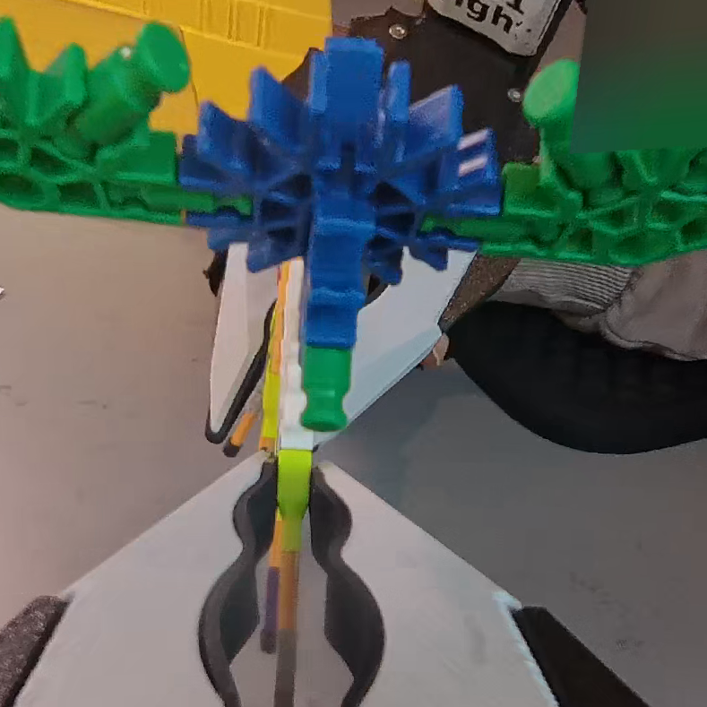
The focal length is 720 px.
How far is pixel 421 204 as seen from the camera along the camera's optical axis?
107 millimetres

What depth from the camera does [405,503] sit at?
28.4 cm

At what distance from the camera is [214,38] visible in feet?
1.827

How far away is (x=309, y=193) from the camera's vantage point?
10.9 centimetres

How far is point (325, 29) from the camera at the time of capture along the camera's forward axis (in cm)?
57.8

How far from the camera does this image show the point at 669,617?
256mm

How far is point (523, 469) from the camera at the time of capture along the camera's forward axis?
31.7cm

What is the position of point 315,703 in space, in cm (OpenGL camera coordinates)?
(-1.1, -10.6, -19.9)

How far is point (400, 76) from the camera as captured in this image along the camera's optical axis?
0.108 meters

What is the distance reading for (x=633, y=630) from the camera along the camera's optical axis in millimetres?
248
